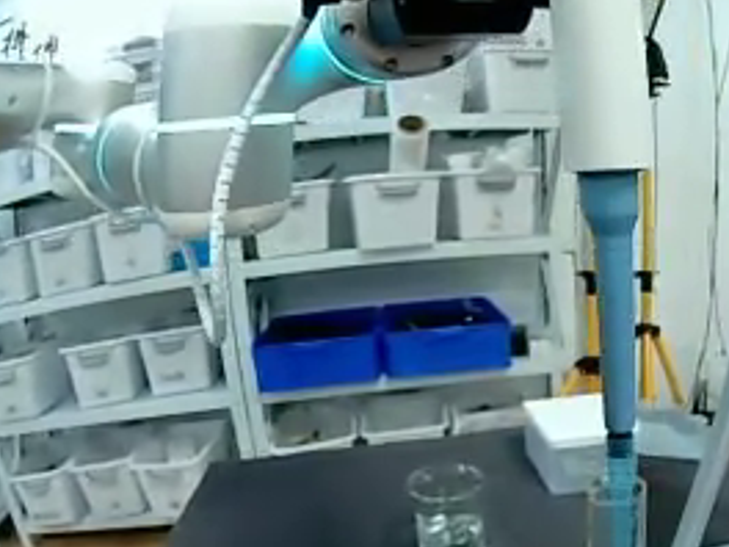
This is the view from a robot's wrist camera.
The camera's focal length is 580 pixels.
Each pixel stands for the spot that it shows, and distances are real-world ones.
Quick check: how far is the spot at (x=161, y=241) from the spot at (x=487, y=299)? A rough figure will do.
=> About 1.26 metres
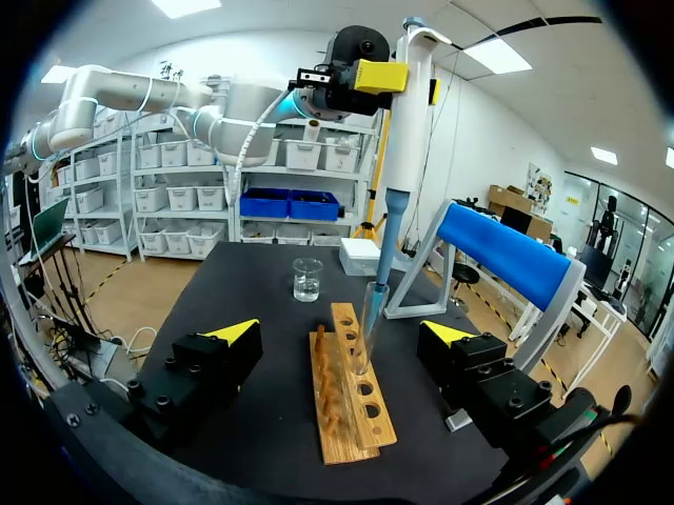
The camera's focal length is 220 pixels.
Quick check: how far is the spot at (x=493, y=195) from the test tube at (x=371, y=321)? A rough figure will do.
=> About 3.33 metres
